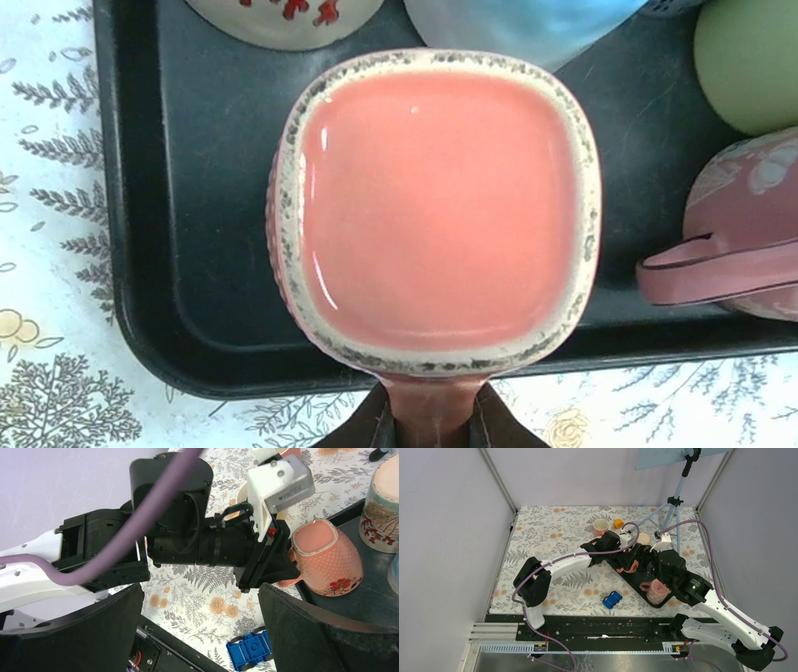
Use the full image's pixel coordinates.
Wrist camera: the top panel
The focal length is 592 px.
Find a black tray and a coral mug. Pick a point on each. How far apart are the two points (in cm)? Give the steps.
Black tray: at (191, 273), depth ≈ 22.6 cm
Coral mug: at (443, 218), depth ≈ 8.8 cm
Difference in the image plane ≈ 9.8 cm
Depth difference = 22.6 − 8.8 = 13.8 cm
Total distance = √(difference in the image plane² + depth difference²) = √(9.8² + 13.8²) = 16.9 cm
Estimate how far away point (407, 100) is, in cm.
8.5
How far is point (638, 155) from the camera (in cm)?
27.1
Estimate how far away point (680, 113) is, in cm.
27.5
